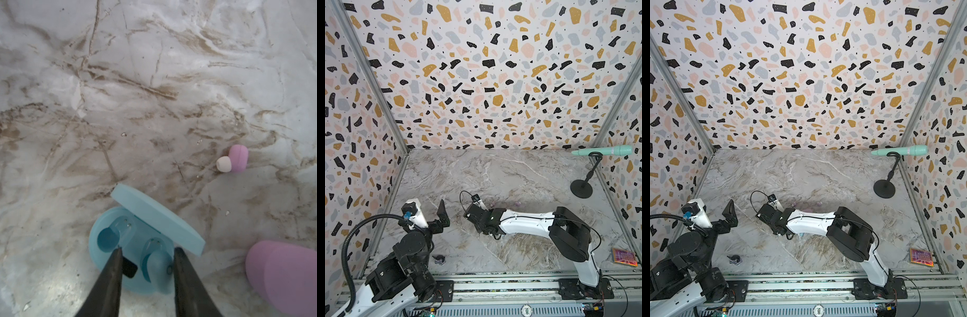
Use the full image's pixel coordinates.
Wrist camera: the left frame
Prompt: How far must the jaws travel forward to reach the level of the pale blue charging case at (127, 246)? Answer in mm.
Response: 16 mm

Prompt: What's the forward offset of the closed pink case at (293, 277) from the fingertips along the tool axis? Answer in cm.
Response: 0.9 cm

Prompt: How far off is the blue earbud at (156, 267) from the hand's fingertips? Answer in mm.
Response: 10 mm

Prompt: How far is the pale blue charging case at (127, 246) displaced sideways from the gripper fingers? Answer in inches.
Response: Left by 0.5 in

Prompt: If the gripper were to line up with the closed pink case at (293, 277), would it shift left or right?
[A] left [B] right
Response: [B] right

